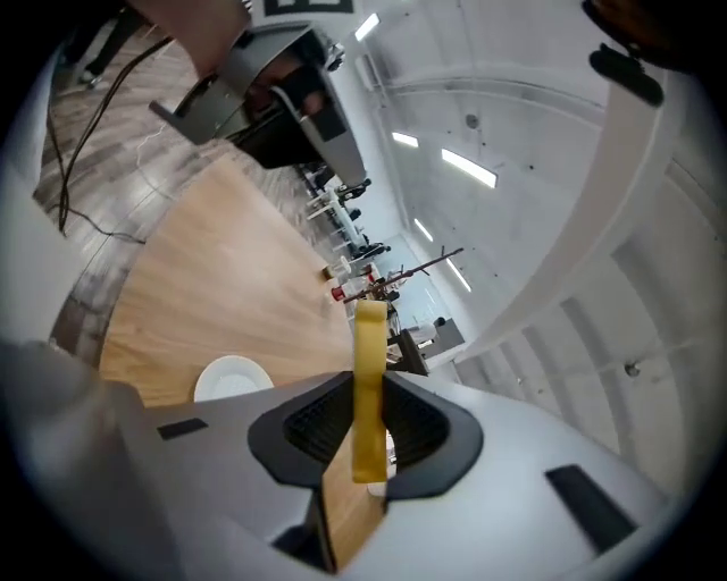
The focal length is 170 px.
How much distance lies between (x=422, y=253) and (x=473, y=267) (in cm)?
209.0

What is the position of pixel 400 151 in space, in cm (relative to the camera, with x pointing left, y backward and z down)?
(-109.0, -470.2, -452.1)

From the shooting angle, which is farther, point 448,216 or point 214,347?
point 448,216

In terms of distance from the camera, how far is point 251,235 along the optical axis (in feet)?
1.41

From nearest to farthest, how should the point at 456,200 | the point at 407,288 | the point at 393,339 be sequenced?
the point at 393,339 → the point at 456,200 → the point at 407,288

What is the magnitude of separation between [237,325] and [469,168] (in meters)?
3.10

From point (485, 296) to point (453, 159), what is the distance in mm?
4421

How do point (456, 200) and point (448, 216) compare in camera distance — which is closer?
point (456, 200)

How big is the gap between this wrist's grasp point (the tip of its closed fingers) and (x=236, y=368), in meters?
0.26

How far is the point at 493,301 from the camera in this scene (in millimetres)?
4618

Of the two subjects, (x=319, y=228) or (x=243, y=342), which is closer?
(x=243, y=342)

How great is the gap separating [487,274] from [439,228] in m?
2.79

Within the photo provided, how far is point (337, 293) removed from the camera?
28.82 inches

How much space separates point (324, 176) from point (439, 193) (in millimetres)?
3632

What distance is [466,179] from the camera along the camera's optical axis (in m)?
3.31

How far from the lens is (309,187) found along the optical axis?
15.810 feet

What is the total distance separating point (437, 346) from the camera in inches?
203.06

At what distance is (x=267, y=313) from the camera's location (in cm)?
38.1

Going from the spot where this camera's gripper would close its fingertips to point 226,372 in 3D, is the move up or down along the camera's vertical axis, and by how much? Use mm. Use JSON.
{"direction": "down", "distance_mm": 81}

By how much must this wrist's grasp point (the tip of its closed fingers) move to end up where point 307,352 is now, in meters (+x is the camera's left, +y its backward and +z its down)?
(0.164, -0.357, 0.128)

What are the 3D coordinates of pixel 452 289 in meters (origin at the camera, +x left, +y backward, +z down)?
(-3.060, -5.795, 0.015)

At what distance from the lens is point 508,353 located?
4256 millimetres

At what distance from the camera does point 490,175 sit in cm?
172.7

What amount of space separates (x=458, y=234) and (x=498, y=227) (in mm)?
1949

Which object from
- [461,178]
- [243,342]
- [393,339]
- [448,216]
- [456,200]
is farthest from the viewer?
[448,216]

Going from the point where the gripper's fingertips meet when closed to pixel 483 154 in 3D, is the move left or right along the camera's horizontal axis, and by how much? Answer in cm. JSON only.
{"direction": "right", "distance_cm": 220.3}

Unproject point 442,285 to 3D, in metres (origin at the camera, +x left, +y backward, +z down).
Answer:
(-2.754, -6.003, -0.151)
